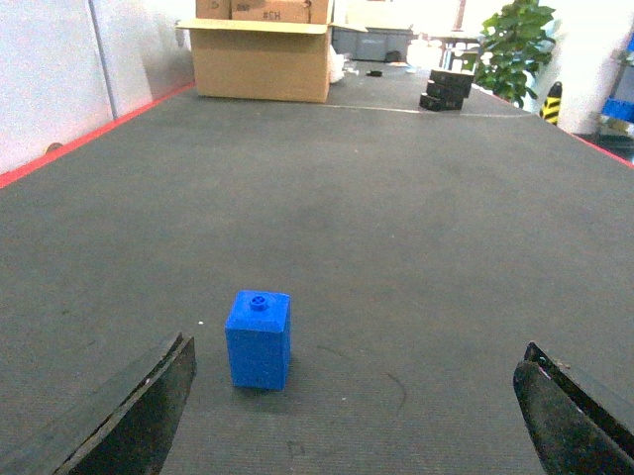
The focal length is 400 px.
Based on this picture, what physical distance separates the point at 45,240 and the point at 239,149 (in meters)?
0.469

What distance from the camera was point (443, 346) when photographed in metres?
0.393

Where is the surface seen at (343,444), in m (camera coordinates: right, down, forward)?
(0.013, 0.150, 0.300)

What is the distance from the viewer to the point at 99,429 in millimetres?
67

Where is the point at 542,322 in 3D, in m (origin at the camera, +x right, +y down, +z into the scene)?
(0.236, 0.083, 0.432)

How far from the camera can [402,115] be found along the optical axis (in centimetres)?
130.8

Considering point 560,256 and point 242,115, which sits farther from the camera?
point 242,115

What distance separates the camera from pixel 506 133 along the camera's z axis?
45.50 inches

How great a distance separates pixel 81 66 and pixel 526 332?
110.2cm

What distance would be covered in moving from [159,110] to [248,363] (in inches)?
44.08

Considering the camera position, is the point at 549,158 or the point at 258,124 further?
the point at 258,124

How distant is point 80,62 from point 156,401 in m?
1.143

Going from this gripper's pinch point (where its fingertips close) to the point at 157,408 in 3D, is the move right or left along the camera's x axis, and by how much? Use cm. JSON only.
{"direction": "left", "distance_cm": 4.5}

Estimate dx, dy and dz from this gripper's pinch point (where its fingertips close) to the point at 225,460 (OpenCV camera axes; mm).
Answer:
(-81, 133, 187)

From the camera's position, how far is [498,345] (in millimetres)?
397

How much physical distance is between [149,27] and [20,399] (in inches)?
51.42

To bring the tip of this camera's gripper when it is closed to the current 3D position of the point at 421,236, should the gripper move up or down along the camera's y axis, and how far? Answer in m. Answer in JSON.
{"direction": "up", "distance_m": 0.038}

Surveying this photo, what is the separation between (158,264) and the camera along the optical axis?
49.9 centimetres

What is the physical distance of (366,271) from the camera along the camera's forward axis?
1.651 ft

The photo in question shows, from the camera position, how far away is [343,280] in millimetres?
483

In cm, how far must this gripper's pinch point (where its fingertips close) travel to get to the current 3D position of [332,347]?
29.5

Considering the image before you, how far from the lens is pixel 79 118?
974 mm

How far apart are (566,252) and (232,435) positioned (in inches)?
20.20

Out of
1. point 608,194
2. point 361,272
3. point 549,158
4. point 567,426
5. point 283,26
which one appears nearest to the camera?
point 567,426

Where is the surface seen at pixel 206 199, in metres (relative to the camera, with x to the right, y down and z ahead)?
(-0.201, -0.079, 0.675)

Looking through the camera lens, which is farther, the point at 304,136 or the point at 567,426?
the point at 304,136

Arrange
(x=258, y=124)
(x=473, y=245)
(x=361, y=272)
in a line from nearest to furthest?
(x=361, y=272)
(x=473, y=245)
(x=258, y=124)
